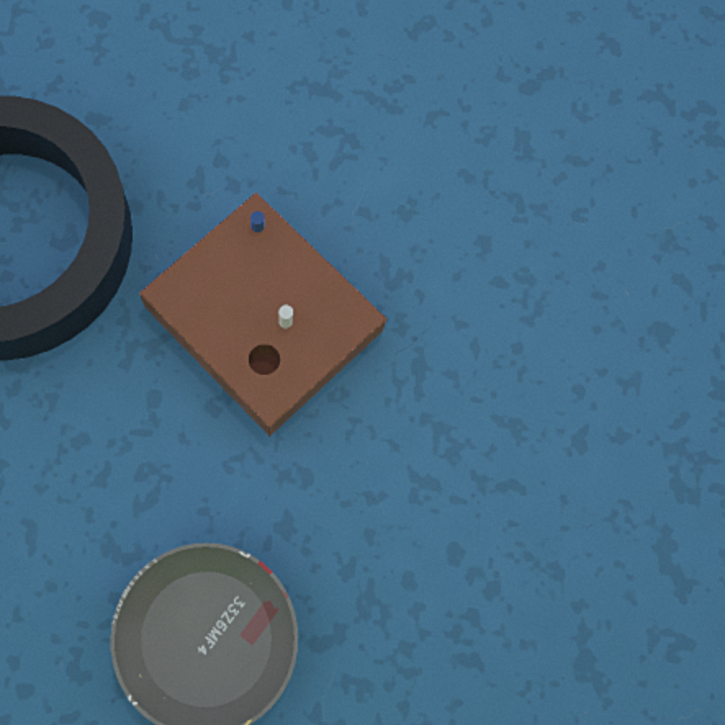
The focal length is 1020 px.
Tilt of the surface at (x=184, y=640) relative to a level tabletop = 0°
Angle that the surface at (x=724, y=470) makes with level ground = 0°
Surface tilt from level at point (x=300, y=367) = 0°
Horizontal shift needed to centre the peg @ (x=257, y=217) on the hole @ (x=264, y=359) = 2 in
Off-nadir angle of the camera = 17°
